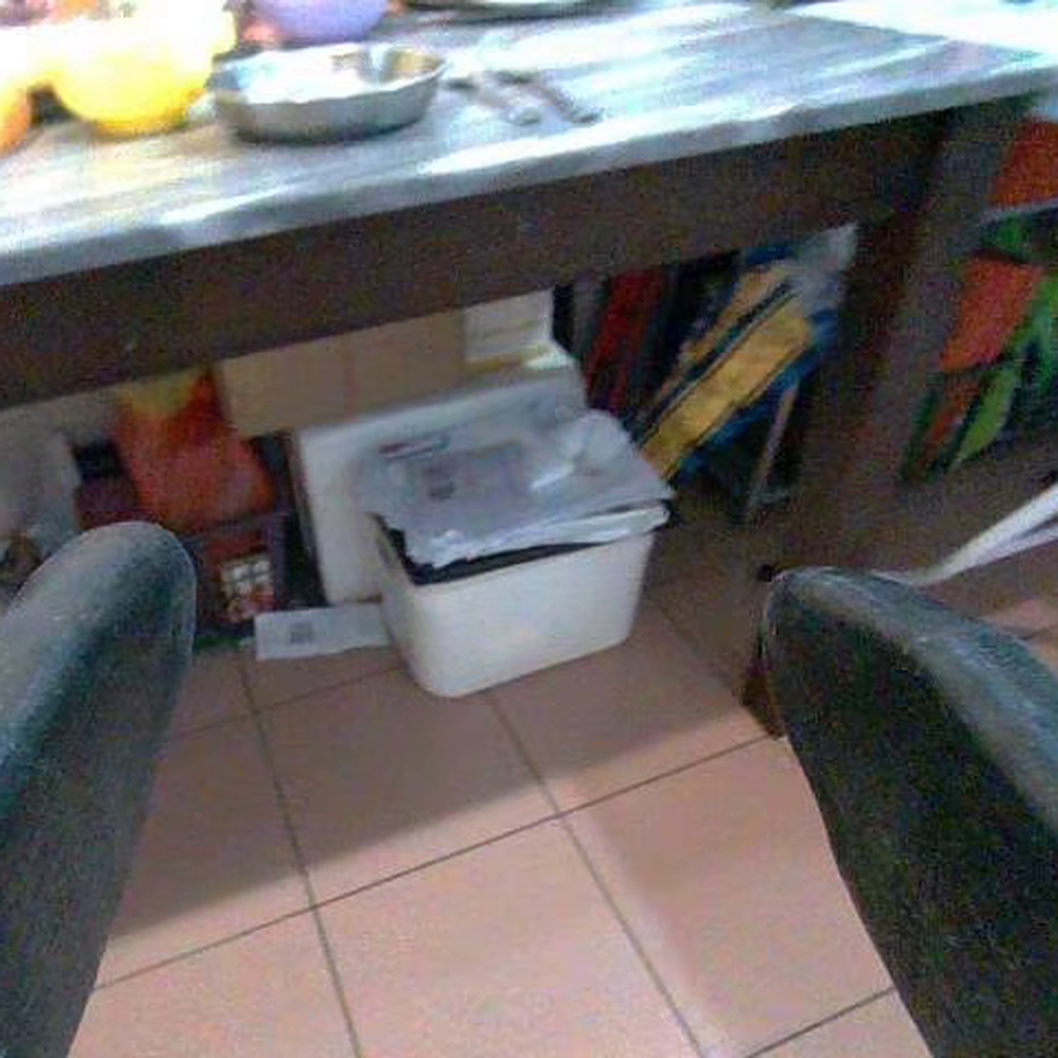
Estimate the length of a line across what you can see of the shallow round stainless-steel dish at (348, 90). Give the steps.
Actual span ≈ 14.3 cm
Opposite edges: (214, 103), (437, 83)
Apparent span = √((437 − 214)² + (103 − 83)²) = 224 px
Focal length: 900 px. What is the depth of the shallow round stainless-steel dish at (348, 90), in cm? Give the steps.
Distance = focal length × actual span / apparent span = 900 × 14.3 / 224 = 57.5 cm
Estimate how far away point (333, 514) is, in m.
1.102
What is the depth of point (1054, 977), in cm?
6.0
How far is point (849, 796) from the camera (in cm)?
8.4
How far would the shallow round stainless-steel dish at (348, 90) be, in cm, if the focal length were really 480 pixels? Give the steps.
Distance = focal length × actual span / apparent span = 480 × 14.3 / 224 = 30.6 cm
